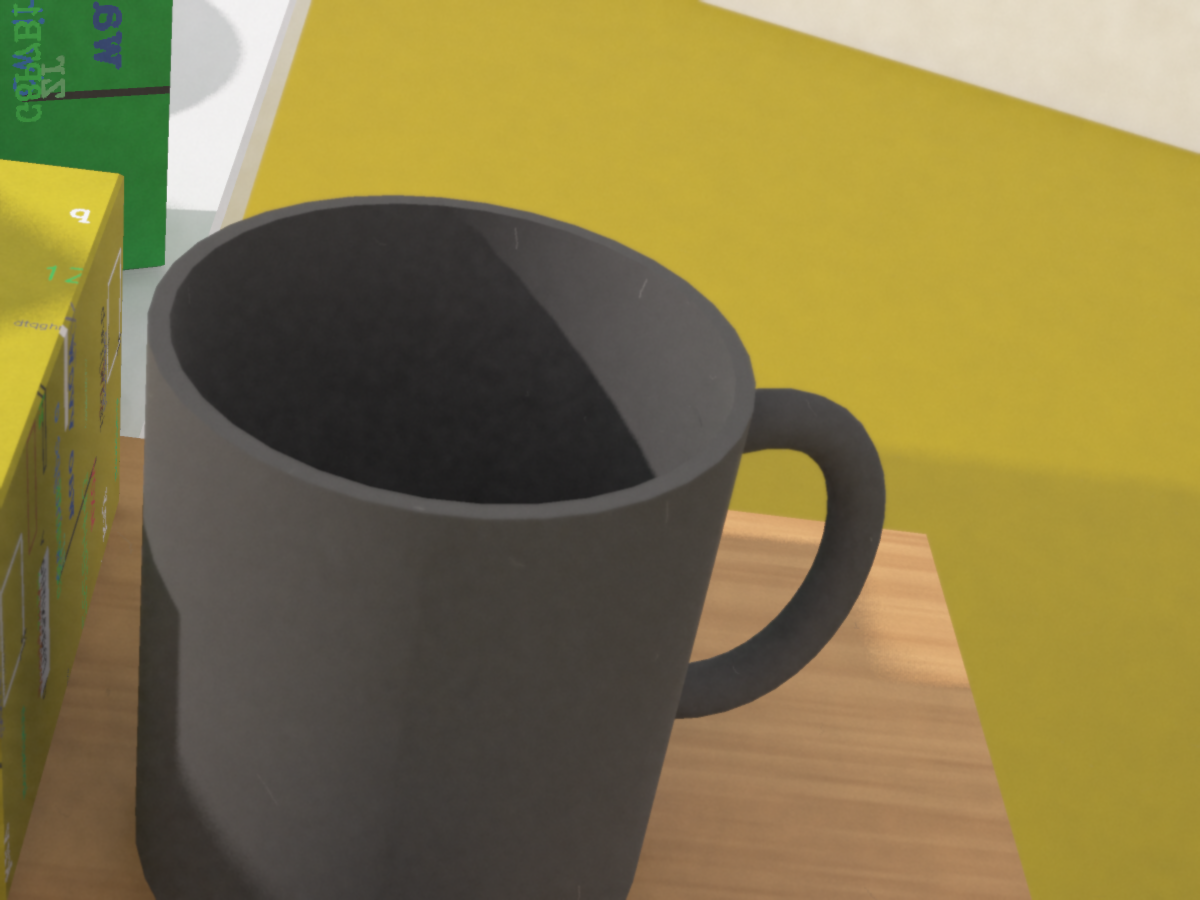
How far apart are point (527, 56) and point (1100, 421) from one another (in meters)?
1.109

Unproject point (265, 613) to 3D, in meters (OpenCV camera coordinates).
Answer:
(-0.045, 0.022, 0.235)

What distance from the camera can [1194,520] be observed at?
1.931 meters

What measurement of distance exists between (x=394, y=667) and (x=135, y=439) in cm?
17.6

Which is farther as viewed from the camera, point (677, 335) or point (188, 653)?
point (677, 335)

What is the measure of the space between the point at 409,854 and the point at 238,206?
0.310m

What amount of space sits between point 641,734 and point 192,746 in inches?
2.61

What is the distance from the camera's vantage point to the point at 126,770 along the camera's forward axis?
0.308 meters

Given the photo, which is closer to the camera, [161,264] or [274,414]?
[274,414]

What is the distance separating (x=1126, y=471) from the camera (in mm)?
1993

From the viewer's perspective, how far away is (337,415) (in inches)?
12.06

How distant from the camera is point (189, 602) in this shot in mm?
245

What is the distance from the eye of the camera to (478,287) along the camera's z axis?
29.7 cm

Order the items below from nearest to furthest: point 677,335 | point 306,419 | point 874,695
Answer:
point 677,335 → point 306,419 → point 874,695

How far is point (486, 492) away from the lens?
0.320 meters

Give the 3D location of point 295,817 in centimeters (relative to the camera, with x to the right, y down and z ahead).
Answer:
(-4.4, 5.3, 25.2)

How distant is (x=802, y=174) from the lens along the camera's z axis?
252.1 cm

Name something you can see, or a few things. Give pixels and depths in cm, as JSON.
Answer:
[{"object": "mug", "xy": [440, 626], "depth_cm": 22.9}]
